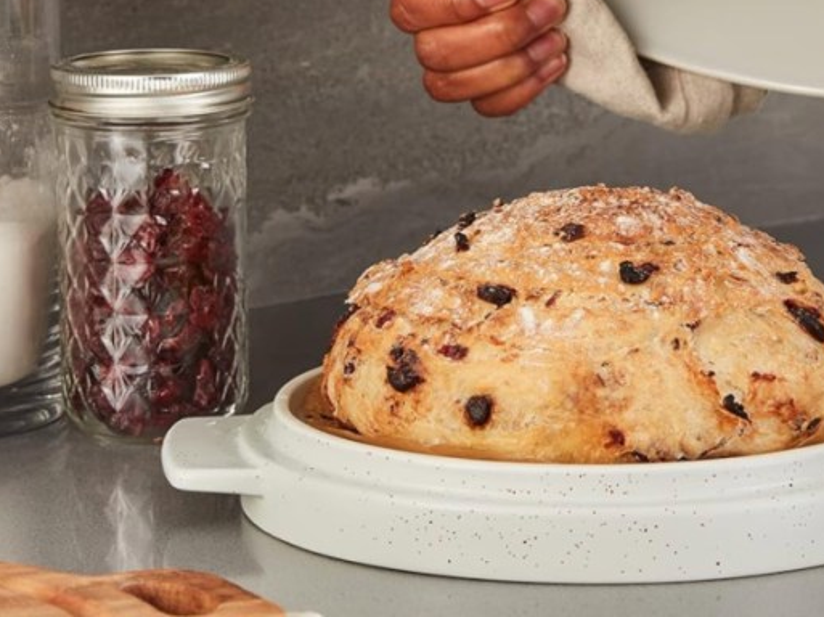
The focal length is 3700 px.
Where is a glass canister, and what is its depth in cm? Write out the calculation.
Position in the image: (150, 235)
Opposite edges: (150, 439), (153, 52)
Span in pixels = sqrt((153 - 150)**2 + (439 - 52)**2) = 387 px
Actual span ~ 15.0 cm
Distance = focal length * actual span / span in pixels = 3700 * 15.0 / 387 = 143.4 cm
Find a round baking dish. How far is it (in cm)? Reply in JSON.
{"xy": [590, 495], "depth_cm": 126.3}
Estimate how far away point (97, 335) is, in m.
1.425
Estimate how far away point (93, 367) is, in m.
1.433
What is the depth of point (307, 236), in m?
1.732
